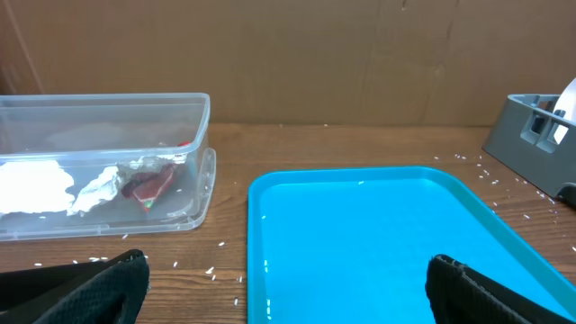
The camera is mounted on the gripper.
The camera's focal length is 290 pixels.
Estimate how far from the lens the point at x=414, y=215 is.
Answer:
Approximately 372mm
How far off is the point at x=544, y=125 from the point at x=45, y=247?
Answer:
Approximately 680mm
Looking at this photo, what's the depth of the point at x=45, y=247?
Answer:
Approximately 309mm
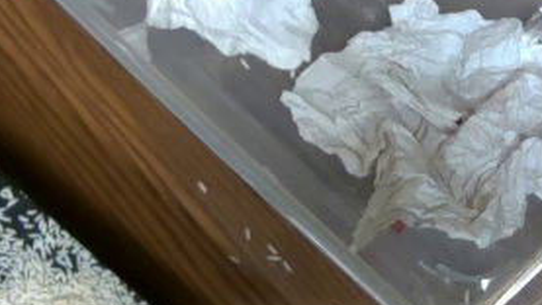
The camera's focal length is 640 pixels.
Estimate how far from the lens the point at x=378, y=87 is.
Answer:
Approximately 294mm
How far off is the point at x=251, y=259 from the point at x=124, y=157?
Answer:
Approximately 87mm
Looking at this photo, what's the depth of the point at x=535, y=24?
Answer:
Approximately 293mm
